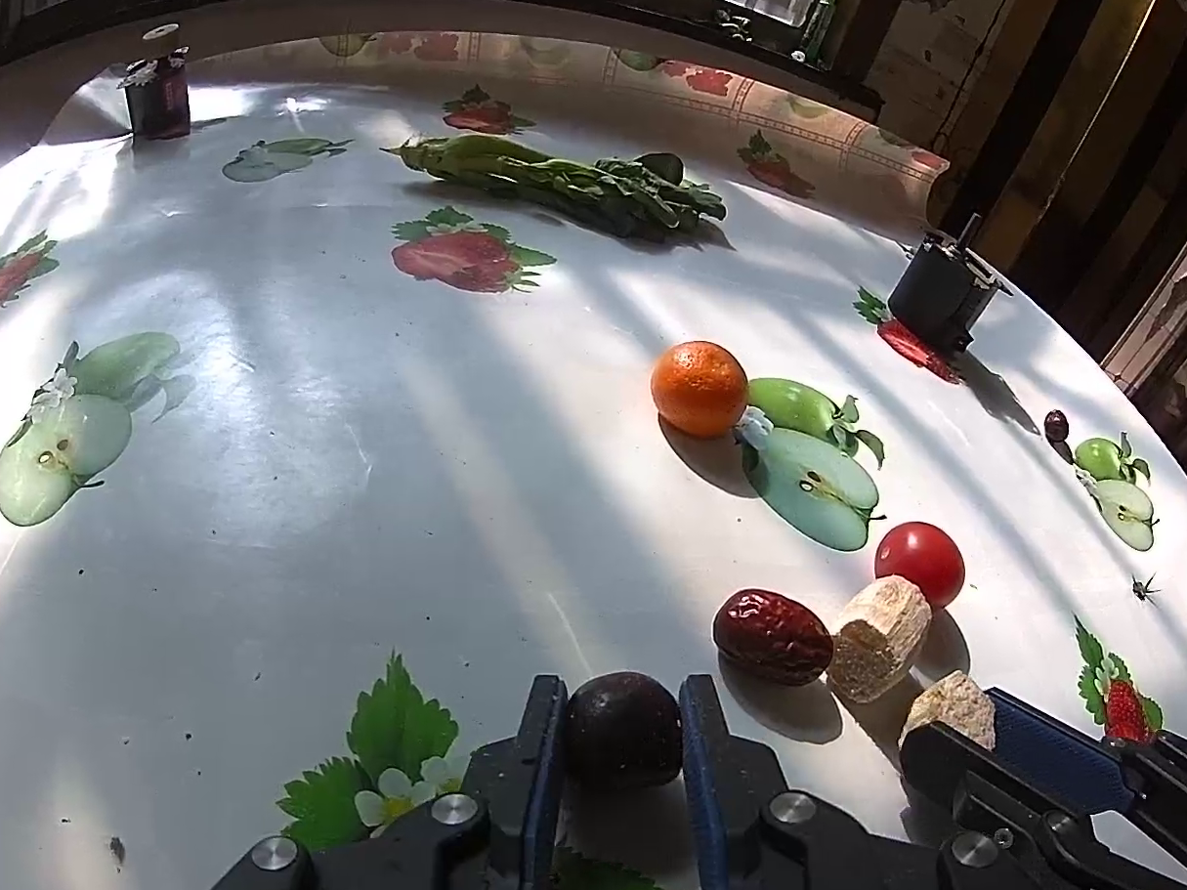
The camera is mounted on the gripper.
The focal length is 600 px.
If the gripper were lined up over the dark plum but meant to reach the tan cut chunk, which way should it shift in the image, left or right?

Right.

Which direction, right or left, in the image should the small dark fruit at (1057, 425) be carried to place it onto the red jujube?

Left.

If a sensor reports each object's distance from the lens in meters, which reading would be lower, the dark plum or the small dark fruit at (1057, 425)?

The dark plum.

Taking image rows numbered from the bottom, is the row of the small dark fruit at (1057, 425) minus the row of the tan cut chunk negative or positive?

Positive.

Of the dark plum and the red tomato at (919, 561), is the red tomato at (919, 561) the one that isn't nearer the camera?

Yes.

In a photo editor, should I drag the dark plum right or left to bring it horizontally closer to the small dark fruit at (1057, 425)?

Right.

